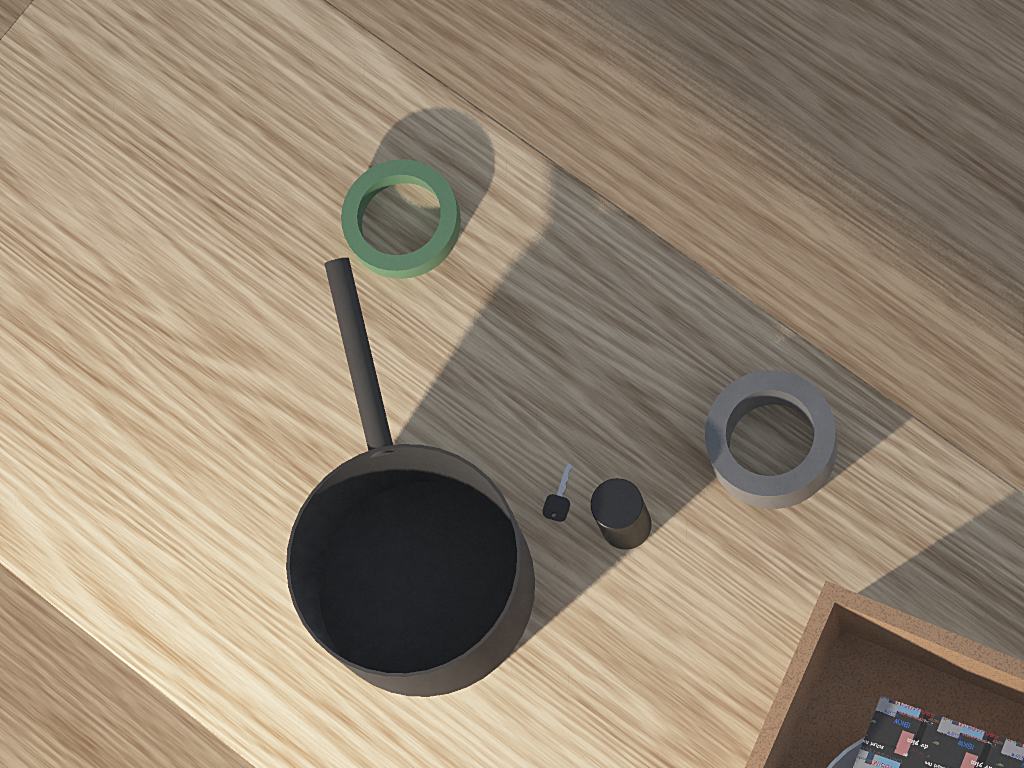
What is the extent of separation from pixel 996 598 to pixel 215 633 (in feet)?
2.229

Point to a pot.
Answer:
(406, 550)

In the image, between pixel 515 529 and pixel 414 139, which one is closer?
pixel 515 529

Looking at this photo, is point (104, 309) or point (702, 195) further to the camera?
point (702, 195)

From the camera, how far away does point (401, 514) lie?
278.1cm

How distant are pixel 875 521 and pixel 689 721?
0.236 m

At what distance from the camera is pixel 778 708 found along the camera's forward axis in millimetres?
2573

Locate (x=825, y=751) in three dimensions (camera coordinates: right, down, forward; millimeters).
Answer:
(265, 311, 2676)

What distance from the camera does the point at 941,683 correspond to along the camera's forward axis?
2.678 m

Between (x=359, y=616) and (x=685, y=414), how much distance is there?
0.335 m

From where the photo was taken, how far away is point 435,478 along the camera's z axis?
2.773 metres

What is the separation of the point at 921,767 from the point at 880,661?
0.140 m

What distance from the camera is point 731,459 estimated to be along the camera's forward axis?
270.8cm

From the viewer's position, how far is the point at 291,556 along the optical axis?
267.4 cm

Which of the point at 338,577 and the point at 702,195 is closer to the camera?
the point at 338,577

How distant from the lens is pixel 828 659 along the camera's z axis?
2.696 m

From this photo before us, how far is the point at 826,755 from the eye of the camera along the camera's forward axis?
2.675 m

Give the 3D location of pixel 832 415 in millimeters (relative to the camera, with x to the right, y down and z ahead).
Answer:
(274, 27, 2706)
